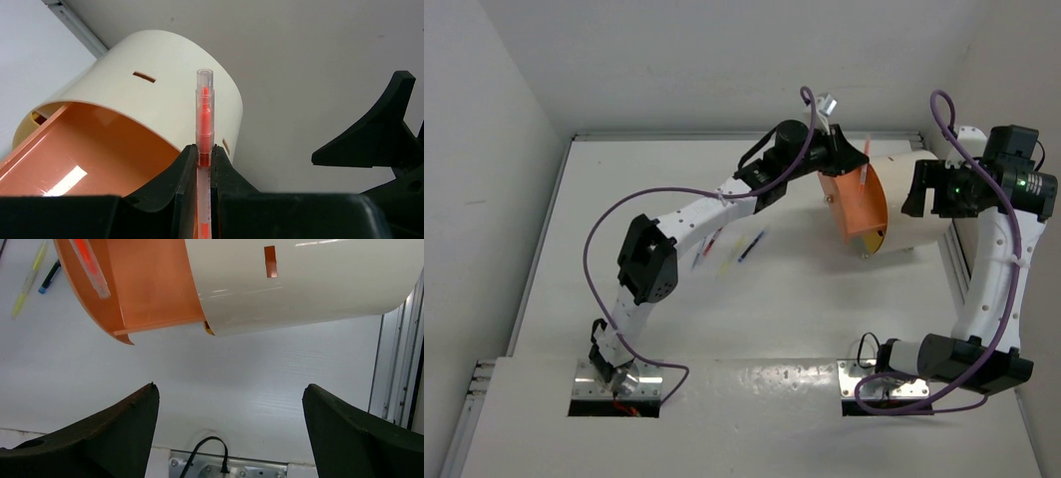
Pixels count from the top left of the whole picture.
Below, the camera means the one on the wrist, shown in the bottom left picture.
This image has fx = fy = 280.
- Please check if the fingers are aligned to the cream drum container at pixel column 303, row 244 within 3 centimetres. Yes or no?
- No.
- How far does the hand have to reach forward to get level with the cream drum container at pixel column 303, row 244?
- Around 9.6 centimetres.
